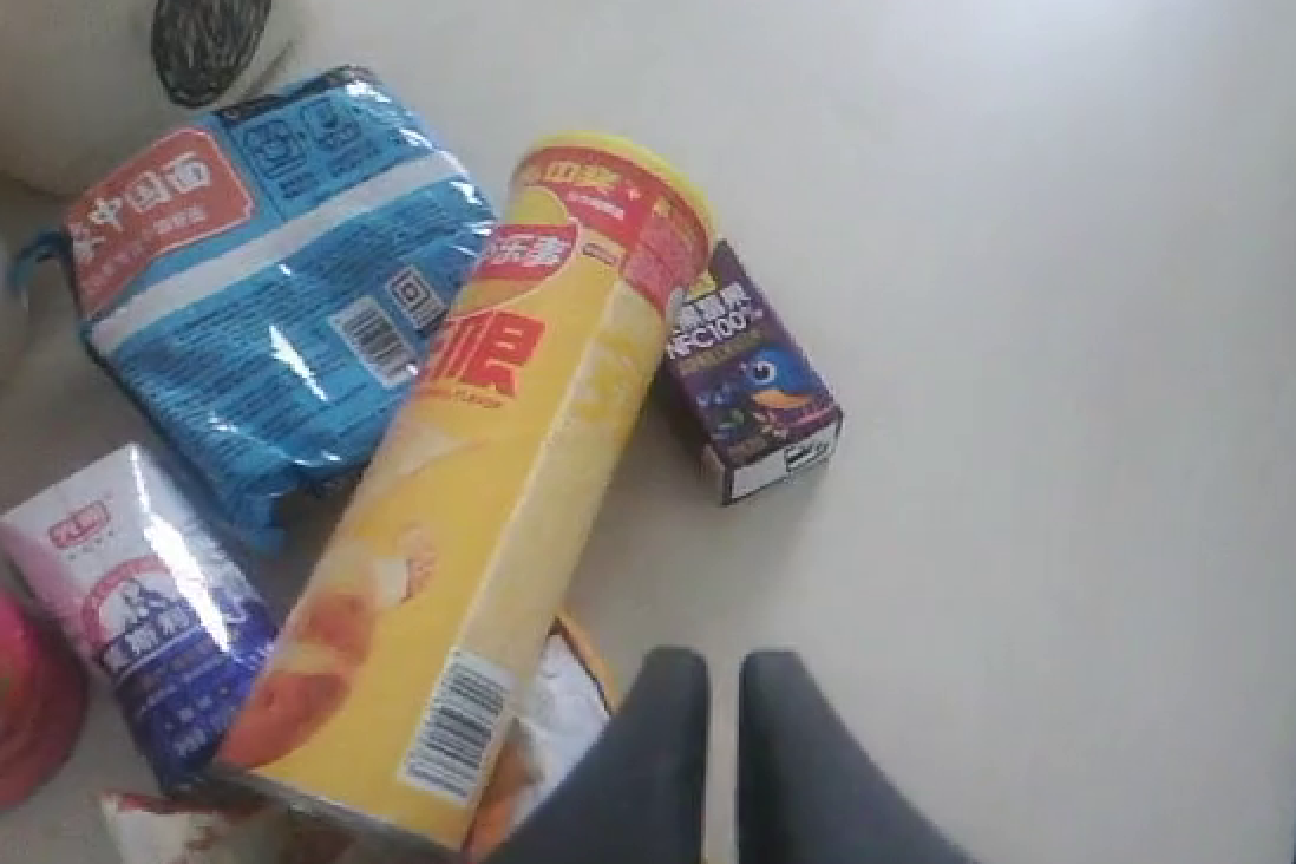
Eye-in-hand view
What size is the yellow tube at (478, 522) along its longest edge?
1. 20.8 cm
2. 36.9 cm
1.

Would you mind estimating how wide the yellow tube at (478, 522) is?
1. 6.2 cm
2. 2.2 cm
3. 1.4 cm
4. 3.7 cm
1.

